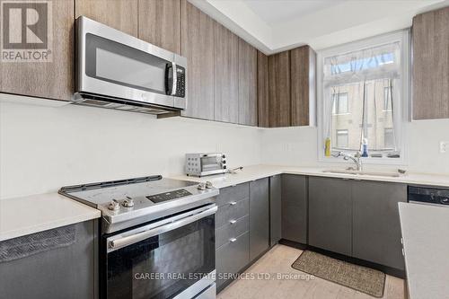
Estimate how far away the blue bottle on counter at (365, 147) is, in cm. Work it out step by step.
Opposite edges: (365, 138), (364, 157)
Actual size ≈ 22.3 cm
Size in the image = √((365 − 364)² + (157 − 138)²) = 19 px
Focal length ≈ 230 px
Distance = focal length × actual size ÷ size in the image = 230 × 22.3 ÷ 19 = 269.9 cm
